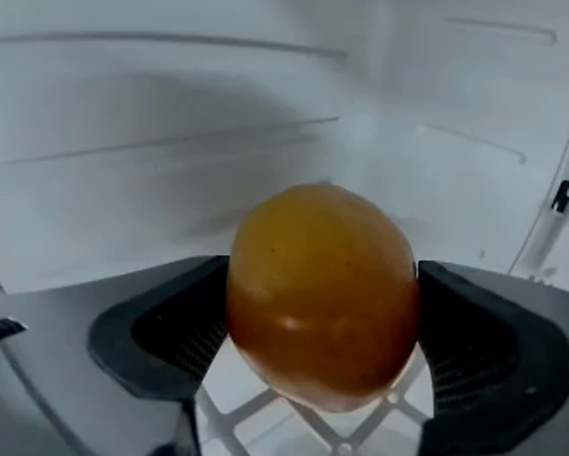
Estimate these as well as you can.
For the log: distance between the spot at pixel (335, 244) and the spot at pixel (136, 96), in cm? 8 centimeters
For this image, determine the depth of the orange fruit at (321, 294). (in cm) 7 centimeters
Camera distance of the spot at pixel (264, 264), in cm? 8 centimeters
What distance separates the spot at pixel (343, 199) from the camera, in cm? 8 centimeters
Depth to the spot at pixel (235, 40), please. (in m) 0.08 meters
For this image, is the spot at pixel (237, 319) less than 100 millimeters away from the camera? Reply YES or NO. YES
